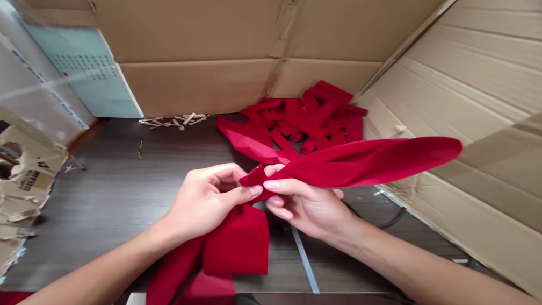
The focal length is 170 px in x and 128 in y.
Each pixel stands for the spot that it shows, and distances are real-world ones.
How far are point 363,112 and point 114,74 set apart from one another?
1.926ft

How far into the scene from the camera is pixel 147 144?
0.337m

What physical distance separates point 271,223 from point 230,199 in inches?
4.86

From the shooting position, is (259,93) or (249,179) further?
(259,93)

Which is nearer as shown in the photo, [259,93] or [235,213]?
[235,213]

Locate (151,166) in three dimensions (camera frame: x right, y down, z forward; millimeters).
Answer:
(-226, 34, 283)

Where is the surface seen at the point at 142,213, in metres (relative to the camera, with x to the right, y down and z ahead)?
(-0.180, 0.115, 0.200)

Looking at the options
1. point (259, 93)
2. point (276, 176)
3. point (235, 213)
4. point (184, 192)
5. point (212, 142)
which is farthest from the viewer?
point (259, 93)

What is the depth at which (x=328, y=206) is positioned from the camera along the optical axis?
0.187 metres

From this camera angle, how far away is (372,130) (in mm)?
493

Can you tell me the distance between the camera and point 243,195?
0.171 m

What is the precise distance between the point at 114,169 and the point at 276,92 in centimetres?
49.3

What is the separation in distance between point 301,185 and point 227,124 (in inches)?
13.54

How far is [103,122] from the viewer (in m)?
0.398

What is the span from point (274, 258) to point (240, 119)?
42.8 centimetres

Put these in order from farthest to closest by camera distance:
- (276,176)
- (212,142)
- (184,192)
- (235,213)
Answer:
(212,142) → (276,176) → (235,213) → (184,192)

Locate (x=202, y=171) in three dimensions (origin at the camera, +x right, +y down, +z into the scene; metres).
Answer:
(-0.067, 0.025, 0.163)

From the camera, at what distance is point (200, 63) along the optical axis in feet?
1.264

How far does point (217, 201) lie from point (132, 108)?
0.442m

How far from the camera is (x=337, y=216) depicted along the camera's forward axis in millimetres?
190

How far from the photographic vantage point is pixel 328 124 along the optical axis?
0.495 metres

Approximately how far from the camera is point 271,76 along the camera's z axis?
483 mm
